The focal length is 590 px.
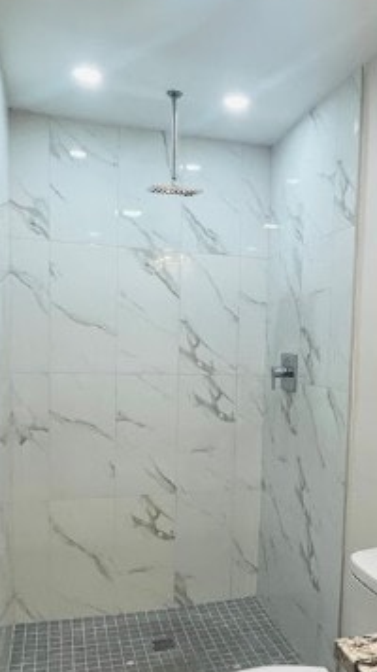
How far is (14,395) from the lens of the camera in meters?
2.79

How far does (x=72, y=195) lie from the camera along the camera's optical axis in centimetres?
289

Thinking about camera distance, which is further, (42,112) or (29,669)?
(42,112)

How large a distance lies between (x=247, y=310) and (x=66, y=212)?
97 centimetres

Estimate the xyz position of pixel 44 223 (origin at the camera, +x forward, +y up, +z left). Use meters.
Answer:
(2.86, 0.49, 0.63)

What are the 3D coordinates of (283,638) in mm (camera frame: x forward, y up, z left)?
(2589, -1425, -447)

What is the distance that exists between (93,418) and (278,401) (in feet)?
2.96

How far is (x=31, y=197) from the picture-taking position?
9.34ft

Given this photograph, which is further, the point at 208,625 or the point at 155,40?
the point at 208,625

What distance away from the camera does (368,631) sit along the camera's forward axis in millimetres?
1574

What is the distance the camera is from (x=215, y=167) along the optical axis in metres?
3.02

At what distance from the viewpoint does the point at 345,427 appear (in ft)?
6.85

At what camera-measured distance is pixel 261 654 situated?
8.08ft

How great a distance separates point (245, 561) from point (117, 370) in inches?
48.3

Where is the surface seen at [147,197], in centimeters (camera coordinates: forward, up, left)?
(296, 65, 17)

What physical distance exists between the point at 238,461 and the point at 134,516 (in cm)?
59

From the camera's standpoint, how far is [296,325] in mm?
2662

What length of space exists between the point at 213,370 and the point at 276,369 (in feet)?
1.23

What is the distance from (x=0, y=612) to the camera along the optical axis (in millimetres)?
2232

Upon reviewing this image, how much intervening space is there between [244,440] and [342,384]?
1.02 metres

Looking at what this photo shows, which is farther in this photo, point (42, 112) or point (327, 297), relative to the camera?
point (42, 112)
